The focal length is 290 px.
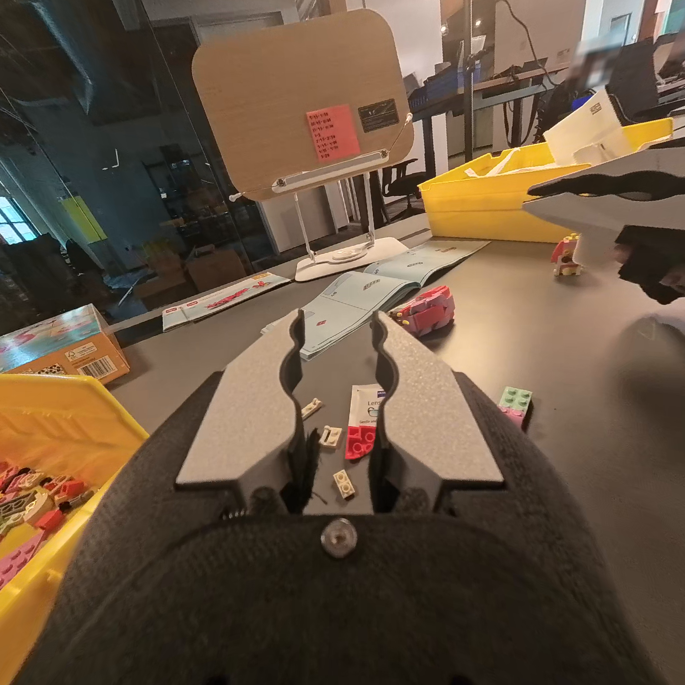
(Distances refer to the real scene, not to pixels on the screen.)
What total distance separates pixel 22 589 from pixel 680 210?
377 millimetres

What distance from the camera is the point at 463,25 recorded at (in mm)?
718

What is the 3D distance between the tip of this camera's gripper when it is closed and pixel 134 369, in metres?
0.376

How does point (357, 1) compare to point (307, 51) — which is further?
point (357, 1)

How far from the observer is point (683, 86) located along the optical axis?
297.9 centimetres

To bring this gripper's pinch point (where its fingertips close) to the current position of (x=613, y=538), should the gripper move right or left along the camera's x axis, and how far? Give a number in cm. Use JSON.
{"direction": "right", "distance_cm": 12.1}

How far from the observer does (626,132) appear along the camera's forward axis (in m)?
0.437

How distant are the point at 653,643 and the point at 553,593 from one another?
119mm

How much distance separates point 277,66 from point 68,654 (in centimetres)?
65.4

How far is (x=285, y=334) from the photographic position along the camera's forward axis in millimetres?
112

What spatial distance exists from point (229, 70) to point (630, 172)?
554 mm

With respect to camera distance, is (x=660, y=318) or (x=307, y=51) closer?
(x=660, y=318)

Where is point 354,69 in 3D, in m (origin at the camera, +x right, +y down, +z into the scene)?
(0.020, -0.464, 0.489)

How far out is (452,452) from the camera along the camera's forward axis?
0.069 m

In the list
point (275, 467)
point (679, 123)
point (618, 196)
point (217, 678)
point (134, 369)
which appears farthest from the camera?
point (679, 123)

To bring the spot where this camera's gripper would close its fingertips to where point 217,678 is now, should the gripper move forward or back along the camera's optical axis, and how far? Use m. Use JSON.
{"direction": "back", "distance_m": 0.115}

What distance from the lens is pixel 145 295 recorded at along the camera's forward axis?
2.685 meters

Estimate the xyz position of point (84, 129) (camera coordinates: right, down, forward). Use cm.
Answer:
(-322.5, -266.7, 359.6)

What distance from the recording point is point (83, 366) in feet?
1.138

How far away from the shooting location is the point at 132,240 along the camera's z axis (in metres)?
3.902

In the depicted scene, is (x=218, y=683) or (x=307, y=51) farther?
(x=307, y=51)

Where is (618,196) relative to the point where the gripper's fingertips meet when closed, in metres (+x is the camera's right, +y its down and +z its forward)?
(0.175, -0.078, 0.030)

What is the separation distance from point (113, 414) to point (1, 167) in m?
5.917

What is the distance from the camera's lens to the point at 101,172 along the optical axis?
3.773 metres

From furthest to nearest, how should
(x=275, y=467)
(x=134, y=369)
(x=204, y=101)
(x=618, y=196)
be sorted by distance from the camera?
(x=204, y=101) > (x=134, y=369) > (x=618, y=196) > (x=275, y=467)

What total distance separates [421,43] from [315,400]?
20.482 feet

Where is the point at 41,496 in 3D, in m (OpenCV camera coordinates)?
(-0.227, 0.116, 0.217)
